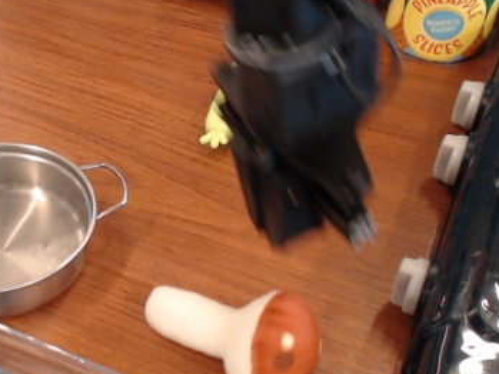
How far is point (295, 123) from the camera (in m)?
0.324
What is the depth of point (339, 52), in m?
0.313
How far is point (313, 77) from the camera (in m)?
0.314
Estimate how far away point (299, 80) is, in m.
0.312
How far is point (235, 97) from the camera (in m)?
0.358
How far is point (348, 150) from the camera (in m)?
0.326
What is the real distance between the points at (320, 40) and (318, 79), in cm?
1.8
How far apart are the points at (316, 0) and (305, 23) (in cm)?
1.0
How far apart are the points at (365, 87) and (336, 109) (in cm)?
1.4
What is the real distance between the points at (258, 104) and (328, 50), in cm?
4.0
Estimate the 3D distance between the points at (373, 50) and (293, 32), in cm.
4.2
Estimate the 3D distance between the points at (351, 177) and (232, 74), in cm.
8.0
